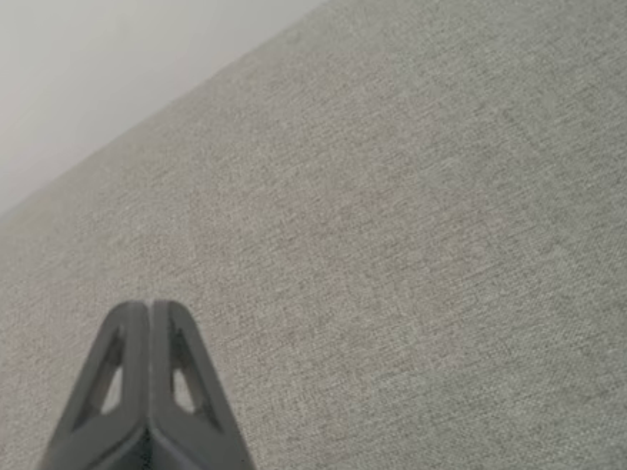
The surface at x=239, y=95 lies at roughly thirty-eight centimetres from the camera.
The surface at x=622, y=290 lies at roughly twenty-one centimetres from the camera.
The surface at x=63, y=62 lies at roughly fifty-eight centimetres from the camera.
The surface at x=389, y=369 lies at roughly twenty-two centimetres from the camera.
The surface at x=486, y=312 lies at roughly twenty-two centimetres from the camera.
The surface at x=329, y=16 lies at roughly thirty-nine centimetres from the camera.
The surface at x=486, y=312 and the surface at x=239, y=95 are twenty-one centimetres apart.
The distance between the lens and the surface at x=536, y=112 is twenty-six centimetres.
